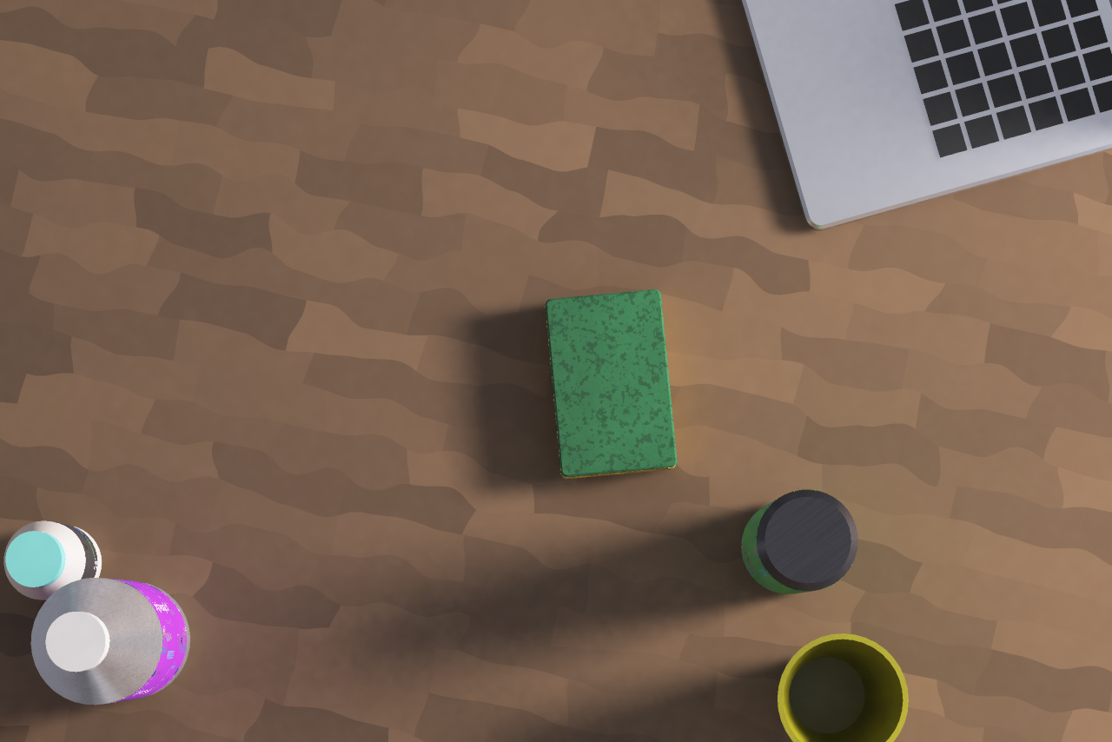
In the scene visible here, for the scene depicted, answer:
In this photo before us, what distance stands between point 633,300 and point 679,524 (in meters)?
0.130

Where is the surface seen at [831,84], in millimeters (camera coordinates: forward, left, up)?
(1650, -157, 163)

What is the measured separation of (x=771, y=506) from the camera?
1.510m

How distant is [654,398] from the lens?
161.9 cm

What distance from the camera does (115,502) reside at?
5.385 feet

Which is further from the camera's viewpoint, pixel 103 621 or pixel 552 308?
pixel 552 308

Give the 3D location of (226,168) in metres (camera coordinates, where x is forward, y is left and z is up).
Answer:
(1.658, 0.189, 0.116)

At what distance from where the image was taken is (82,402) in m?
1.646

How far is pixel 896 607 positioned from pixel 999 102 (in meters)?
0.294

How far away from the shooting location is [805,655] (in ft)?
5.135

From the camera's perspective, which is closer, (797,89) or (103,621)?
(103,621)

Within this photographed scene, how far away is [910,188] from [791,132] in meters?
0.074

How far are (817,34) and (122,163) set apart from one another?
0.405 meters

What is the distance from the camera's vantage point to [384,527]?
164.0 centimetres

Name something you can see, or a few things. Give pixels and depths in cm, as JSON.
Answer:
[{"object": "sponge", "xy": [611, 384], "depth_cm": 161.9}, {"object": "bottle", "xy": [109, 640], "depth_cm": 146.4}]

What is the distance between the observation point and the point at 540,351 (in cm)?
164.9

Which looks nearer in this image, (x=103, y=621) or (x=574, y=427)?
(x=103, y=621)

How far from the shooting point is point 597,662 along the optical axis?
1.633 meters
